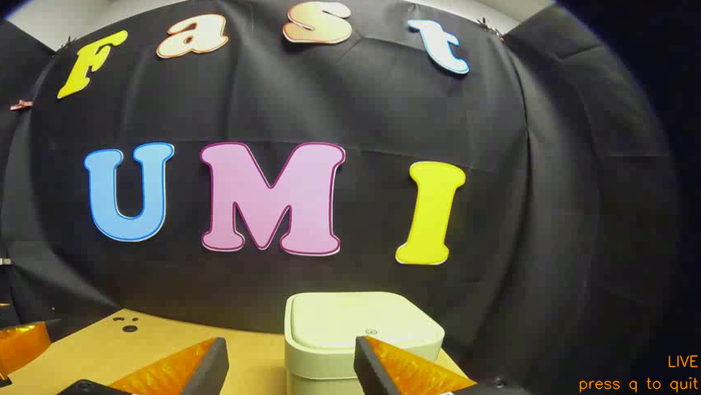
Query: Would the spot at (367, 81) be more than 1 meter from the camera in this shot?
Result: no
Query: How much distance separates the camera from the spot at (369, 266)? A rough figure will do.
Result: 0.66 meters
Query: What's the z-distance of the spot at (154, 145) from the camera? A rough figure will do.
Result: 0.54 meters
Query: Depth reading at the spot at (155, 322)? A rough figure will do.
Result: 0.58 meters
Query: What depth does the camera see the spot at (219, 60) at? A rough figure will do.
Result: 0.56 meters
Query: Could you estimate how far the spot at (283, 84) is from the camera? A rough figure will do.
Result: 0.59 meters
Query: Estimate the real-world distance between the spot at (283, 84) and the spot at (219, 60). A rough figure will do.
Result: 0.20 meters
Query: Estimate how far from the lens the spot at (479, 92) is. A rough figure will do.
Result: 0.66 meters
